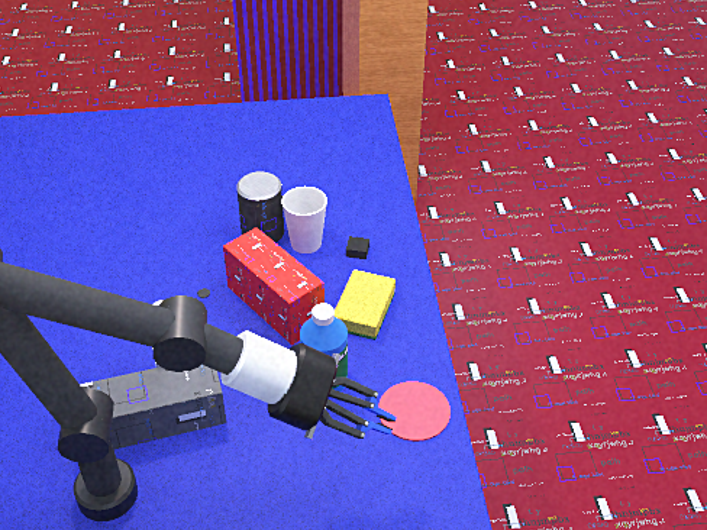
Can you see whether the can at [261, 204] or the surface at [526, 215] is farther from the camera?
The surface at [526, 215].

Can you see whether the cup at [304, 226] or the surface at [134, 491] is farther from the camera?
The cup at [304, 226].

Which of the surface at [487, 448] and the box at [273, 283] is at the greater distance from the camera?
The surface at [487, 448].

